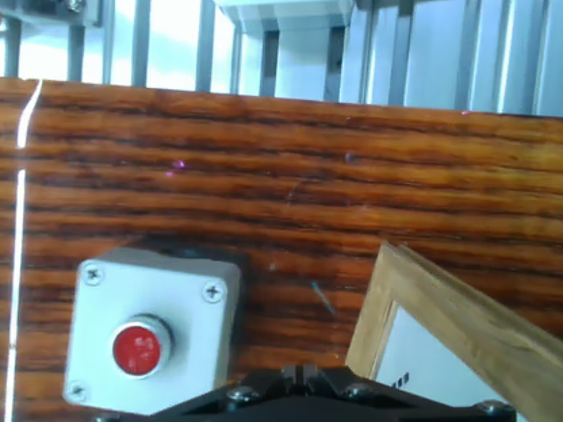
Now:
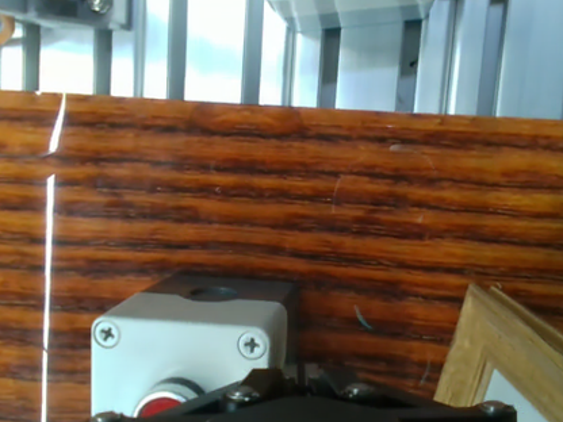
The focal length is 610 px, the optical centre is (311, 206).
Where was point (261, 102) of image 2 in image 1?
[213, 90]
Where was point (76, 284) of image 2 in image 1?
[48, 245]
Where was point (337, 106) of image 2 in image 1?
[276, 95]
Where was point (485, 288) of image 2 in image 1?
[395, 246]
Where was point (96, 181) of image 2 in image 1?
[68, 156]
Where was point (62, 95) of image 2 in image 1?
[39, 81]
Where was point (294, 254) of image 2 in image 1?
[239, 219]
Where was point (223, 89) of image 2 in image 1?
[180, 79]
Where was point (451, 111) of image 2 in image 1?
[368, 101]
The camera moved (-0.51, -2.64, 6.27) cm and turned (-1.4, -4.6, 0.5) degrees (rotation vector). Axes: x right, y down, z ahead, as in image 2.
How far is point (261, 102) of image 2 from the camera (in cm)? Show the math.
Match in image 1: (213, 90)
Lens distortion: small
With the camera's turn undone = (213, 90) rotated by (1.4, 4.6, -0.5) degrees = (261, 76)
Shift in y = 76 − 102 = -26 px
Pixels from centre = 76 − 206 = -130 px
Depth = (focal length × move down − pixels from centre × move ahead) ÷ shift = (610 × (-2.64) − (-130) × 6.27) ÷ (-26) = (-1610.4 − (-815.1)) ÷ (-26) = -795.3 ÷ (-26) = 30.6 cm
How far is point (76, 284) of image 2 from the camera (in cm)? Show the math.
Match in image 1: (48, 245)
Lens distortion: small
With the camera's turn undone = (48, 245) rotated by (1.4, 4.6, -0.5) degrees = (105, 231)
Shift in y = 231 − 284 = -53 px
Pixels from centre = 231 − 206 = 25 px
Depth = (focal length × move down − pixels from centre × move ahead) ÷ shift = (610 × (-2.64) − 25 × 6.27) ÷ (-53) = (-1610.4 − 156.75) ÷ (-53) = -1767.15 ÷ (-53) = 33.3 cm
